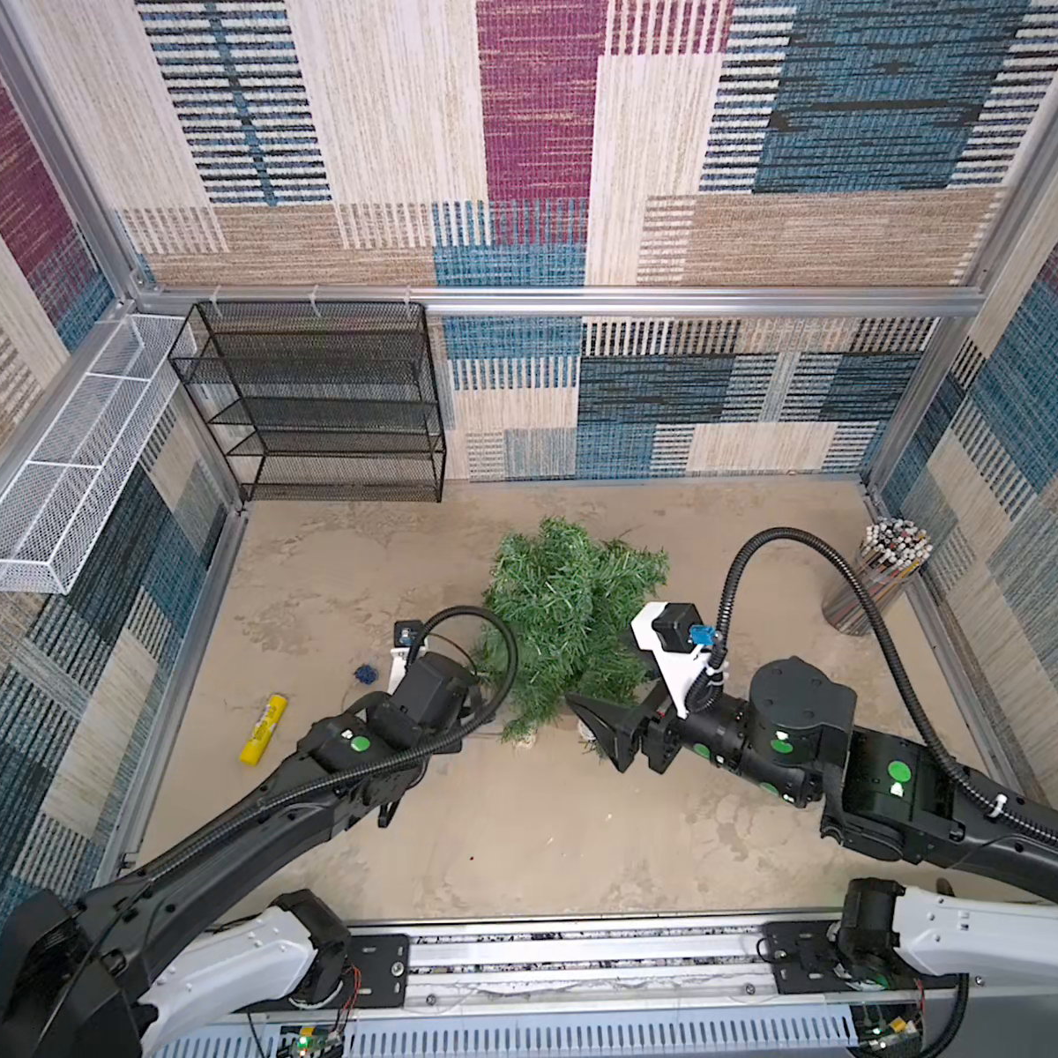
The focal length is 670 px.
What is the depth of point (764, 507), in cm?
120.3
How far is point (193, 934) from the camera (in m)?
0.448
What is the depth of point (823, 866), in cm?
82.1
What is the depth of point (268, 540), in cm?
116.1
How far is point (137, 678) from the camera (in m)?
0.960
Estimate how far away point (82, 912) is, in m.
0.421
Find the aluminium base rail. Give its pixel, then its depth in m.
(459, 992), 0.739 m
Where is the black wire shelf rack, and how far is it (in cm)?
(301, 400), 113.1 cm
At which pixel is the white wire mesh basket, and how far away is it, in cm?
(35, 541), 70.9 cm
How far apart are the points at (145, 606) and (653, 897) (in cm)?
81.5
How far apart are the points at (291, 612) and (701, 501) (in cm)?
72.7
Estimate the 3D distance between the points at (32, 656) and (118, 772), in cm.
23.6
